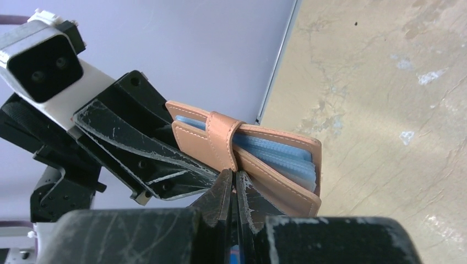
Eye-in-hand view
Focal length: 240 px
Question: teleop check: sideways distance from claw to the card holder at pixel x=277, y=155? A rough figure will do. Tell me briefly.
Answer: Looks like 24 mm to the right.

